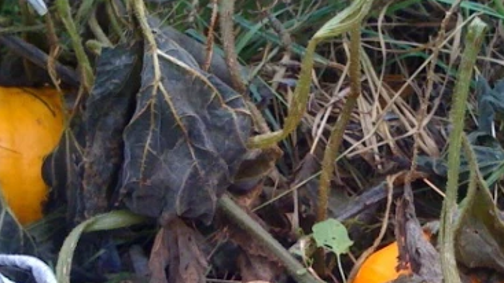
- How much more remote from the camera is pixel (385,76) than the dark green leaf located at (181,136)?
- 29 centimetres
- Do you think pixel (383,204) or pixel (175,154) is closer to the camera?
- pixel (175,154)
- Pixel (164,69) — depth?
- 125 centimetres
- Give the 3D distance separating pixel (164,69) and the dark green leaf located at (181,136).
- 5 centimetres
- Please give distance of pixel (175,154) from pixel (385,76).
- 36 centimetres
